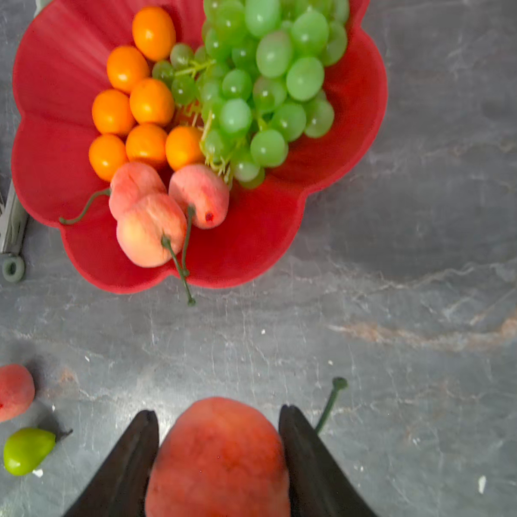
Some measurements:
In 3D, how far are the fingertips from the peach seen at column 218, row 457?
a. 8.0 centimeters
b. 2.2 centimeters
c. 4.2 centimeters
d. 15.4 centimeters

b

